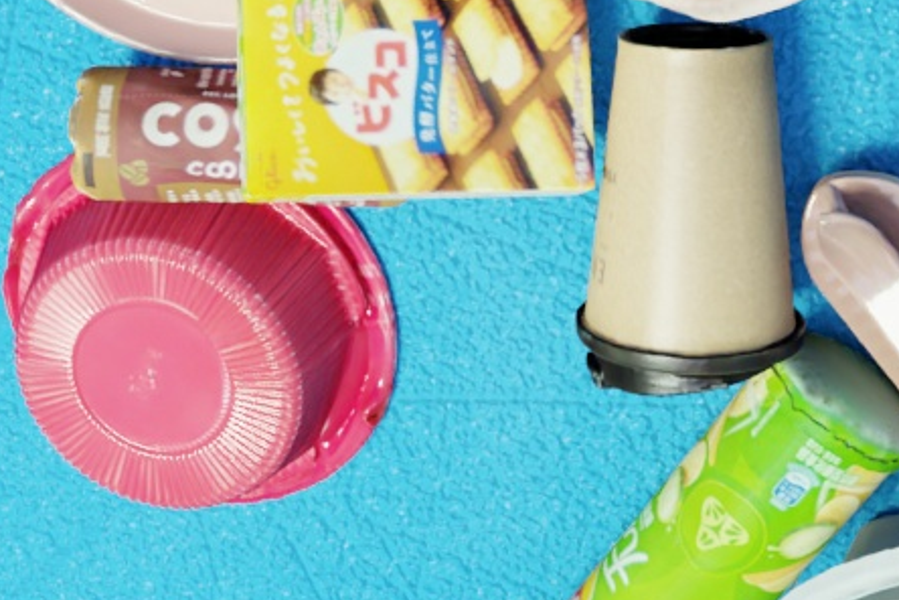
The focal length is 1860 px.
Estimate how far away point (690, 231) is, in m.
0.70
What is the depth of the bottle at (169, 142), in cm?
78.3
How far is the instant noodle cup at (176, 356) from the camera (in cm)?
83.7
